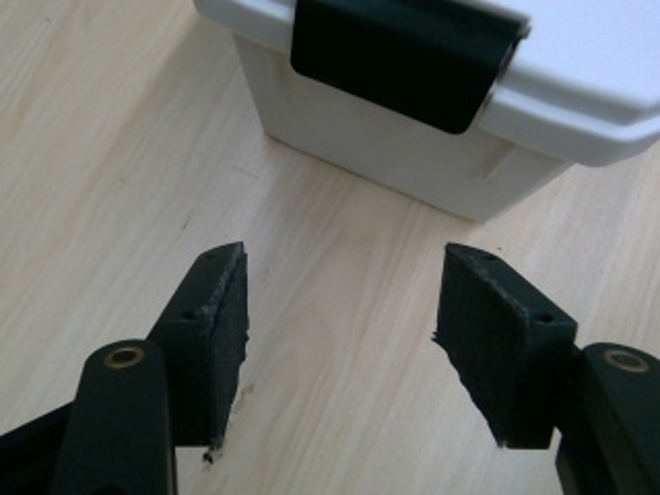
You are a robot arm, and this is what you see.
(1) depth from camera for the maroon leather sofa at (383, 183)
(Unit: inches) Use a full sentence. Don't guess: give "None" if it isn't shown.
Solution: None
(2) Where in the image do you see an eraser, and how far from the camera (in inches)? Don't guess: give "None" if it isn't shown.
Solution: None
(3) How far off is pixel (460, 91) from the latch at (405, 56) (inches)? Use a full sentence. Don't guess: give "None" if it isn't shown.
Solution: Pixel (460, 91) lies at a distance from the latch at (405, 56) of about 0.8 inches.
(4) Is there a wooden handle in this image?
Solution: No
